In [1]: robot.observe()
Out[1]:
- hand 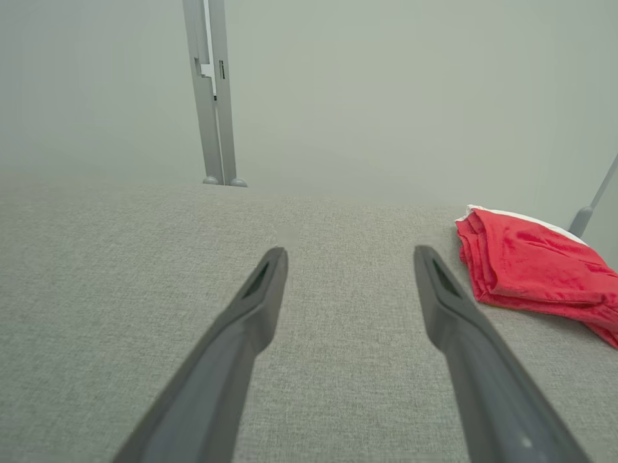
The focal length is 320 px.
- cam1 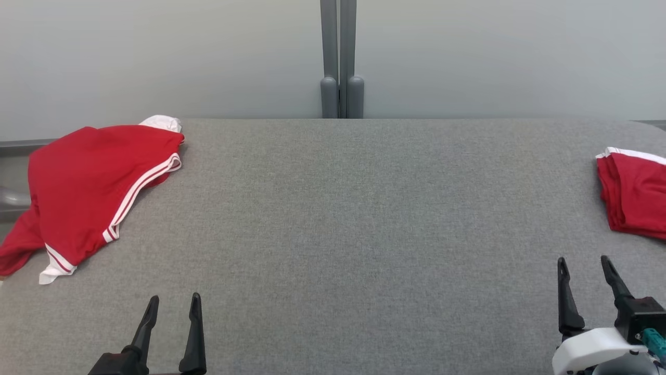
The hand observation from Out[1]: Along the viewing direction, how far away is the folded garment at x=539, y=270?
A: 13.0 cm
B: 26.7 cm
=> B
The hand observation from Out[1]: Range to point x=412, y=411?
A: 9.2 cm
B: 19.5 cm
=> B
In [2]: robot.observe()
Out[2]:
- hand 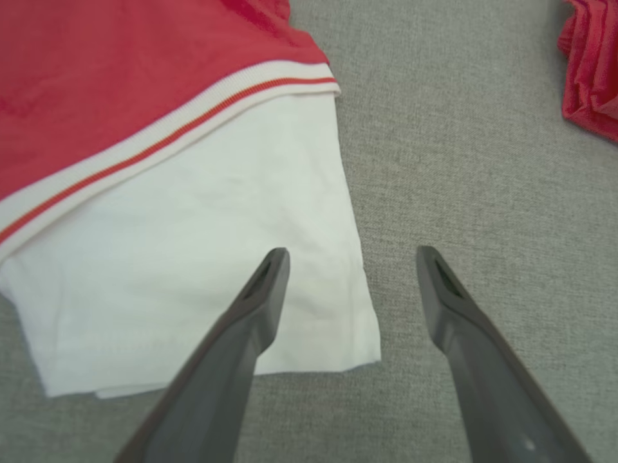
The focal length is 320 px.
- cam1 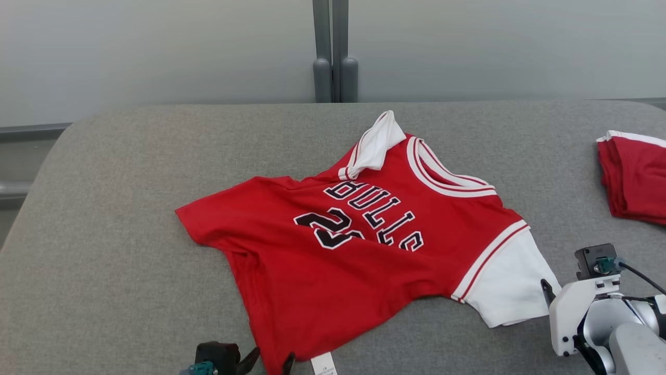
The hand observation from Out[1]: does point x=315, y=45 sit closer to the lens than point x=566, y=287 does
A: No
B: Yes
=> A
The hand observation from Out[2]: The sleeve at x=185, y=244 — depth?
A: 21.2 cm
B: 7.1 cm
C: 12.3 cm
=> C
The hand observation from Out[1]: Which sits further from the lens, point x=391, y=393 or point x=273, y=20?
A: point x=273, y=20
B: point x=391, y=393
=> A
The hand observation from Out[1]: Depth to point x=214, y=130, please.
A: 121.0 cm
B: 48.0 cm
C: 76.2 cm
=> C
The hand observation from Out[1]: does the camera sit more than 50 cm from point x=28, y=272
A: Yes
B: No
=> B
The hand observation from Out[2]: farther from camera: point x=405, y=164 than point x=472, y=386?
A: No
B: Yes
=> B
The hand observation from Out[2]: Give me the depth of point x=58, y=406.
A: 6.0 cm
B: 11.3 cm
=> B
